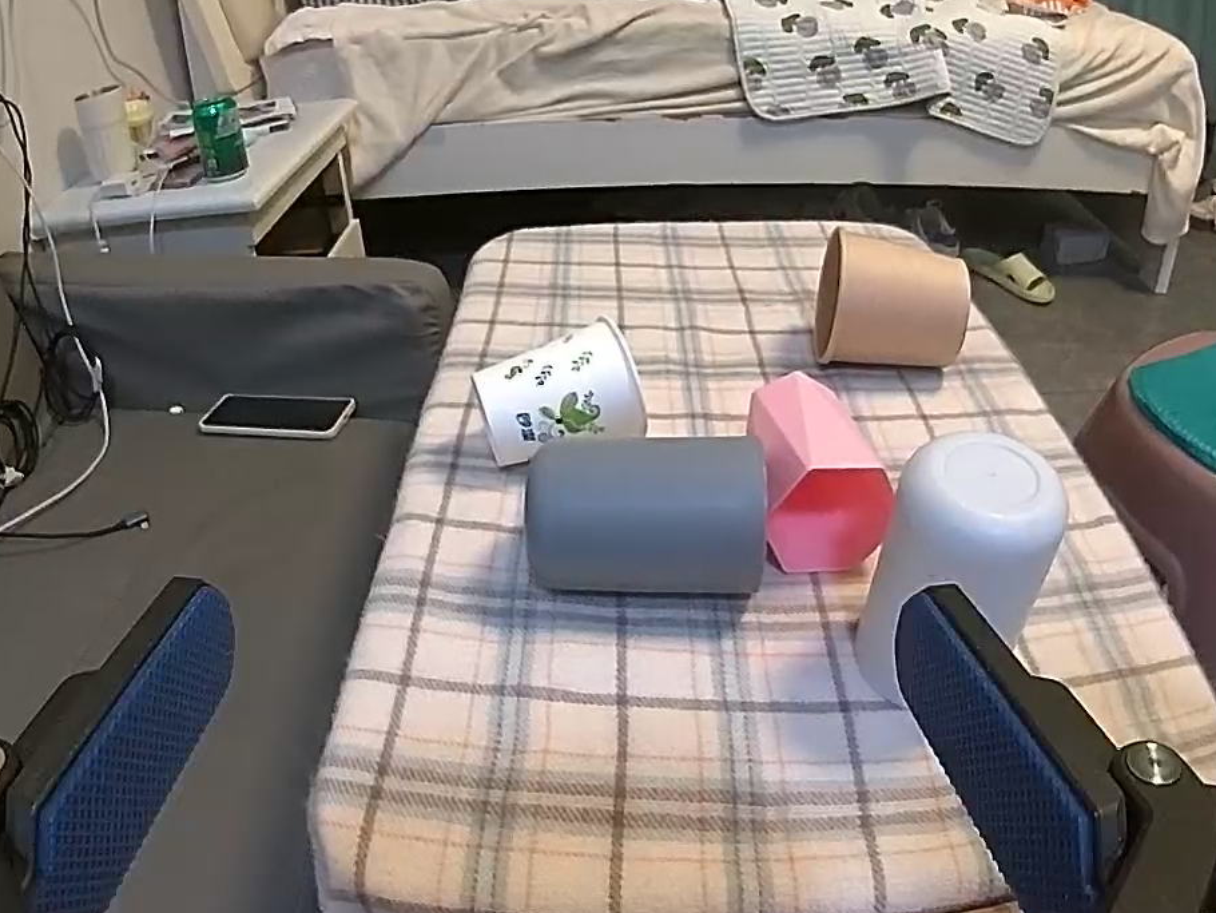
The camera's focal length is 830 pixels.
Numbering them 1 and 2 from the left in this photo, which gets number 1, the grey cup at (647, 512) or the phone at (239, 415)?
the phone
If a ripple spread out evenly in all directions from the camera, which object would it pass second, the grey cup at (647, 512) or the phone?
the phone
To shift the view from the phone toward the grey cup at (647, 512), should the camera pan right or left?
right
